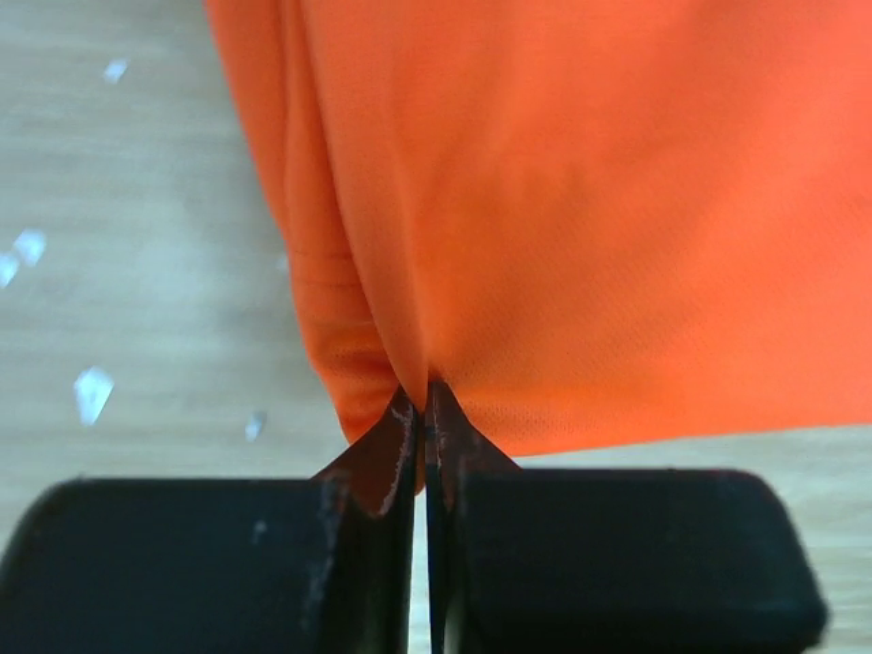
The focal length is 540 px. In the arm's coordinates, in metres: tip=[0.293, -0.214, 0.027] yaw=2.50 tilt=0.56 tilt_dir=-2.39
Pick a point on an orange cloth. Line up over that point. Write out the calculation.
Orange cloth: at (589, 211)
Spot straight below the gripper: (420, 376)
Gap right in the image ≈ 0.046 m
Gap up in the image ≈ 0.050 m
Image right, in the arm's axes = (cos(yaw), sin(yaw)) = (cos(2.50), sin(2.50)) = (-0.801, 0.598)
Image up, in the arm's axes = (-sin(yaw), cos(yaw)) = (-0.598, -0.801)
Move = gap right * image right + gap up * image up = 0.046 * (-0.801, 0.598) + 0.050 * (-0.598, -0.801) = (-0.067, -0.013) m
Goal = tip + move = (0.293, -0.214) + (-0.067, -0.013) = (0.226, -0.227) m
Length of the move = sqrt((-0.067)^2 + (-0.013)^2) = 0.068 m
Lined up to begin with (within 0.02 m)? 0.068 >= 0.02, so no
